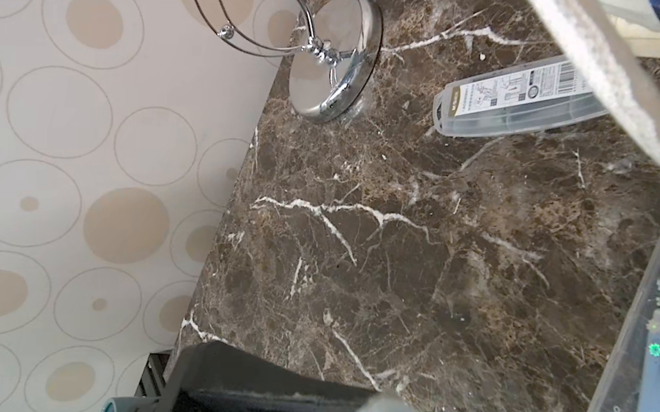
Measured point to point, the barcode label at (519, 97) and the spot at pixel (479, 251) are 10.4 cm apart.
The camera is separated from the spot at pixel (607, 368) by 20.9 cm.
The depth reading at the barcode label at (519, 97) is 28.3 cm.
